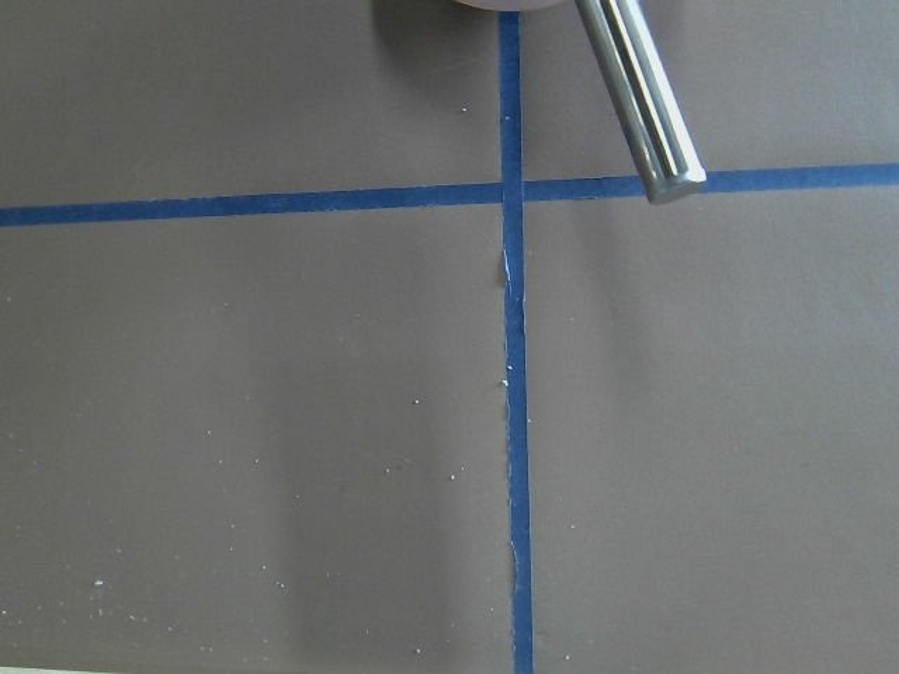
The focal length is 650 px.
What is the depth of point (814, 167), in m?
0.309
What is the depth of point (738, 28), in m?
0.308
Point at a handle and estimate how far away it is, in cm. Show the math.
Position in the image: (641, 98)
Endpoints: (615, 104), (668, 84)
Size in pixels = sqrt((668 - 615)^2 + (104 - 84)^2) = 57 px
True size: about 1.7 cm
Depth = focal length * true size / size in pixels = 650 * 1.7 / 57 = 19.4 cm
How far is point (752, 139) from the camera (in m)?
0.311
